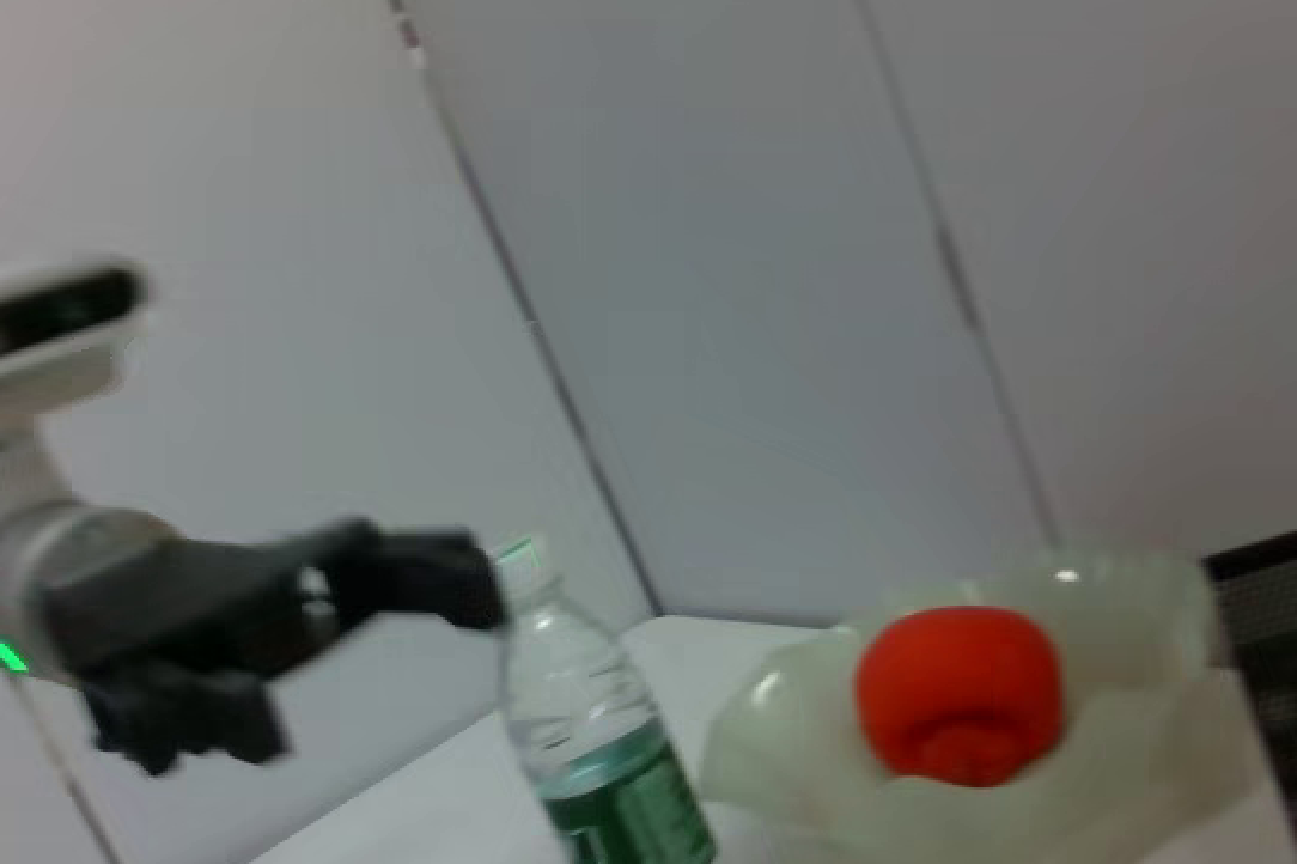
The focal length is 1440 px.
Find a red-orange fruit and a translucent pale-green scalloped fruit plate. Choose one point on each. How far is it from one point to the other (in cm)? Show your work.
Red-orange fruit: at (960, 695), depth ≈ 60.2 cm
Translucent pale-green scalloped fruit plate: at (1130, 771), depth ≈ 53.5 cm
Offset in the image plane ≈ 4.7 cm
Depth offset = 60.2 - 53.5 = 6.7 cm
Straight-line distance = √(offset in the image plane² + depth offset²) = √(4.7² + 6.7²) = 8.2 cm
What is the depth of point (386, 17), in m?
0.968
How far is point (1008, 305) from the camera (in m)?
0.638
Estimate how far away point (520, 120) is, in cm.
90.9
